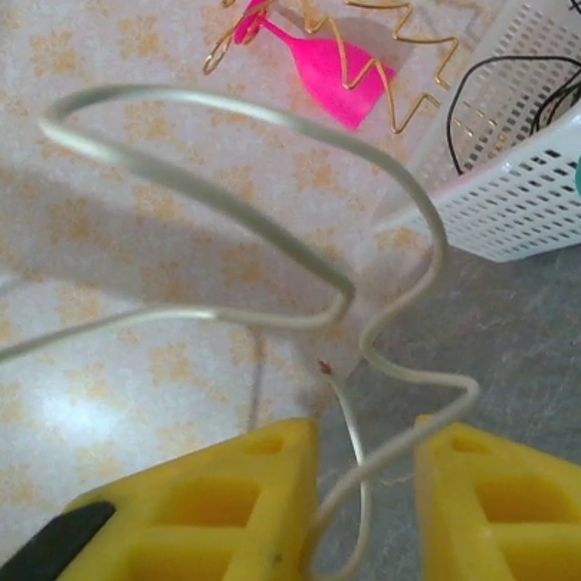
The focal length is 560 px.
Prompt: Is the white basket near (518, 207) over to the right of my hand? (yes/no)
Response: Yes

Prompt: Is 0.5 metres of forward travel too little to carry the fingertips to the point where they line up with the white basket near (518, 207)? (yes/no)
Response: No

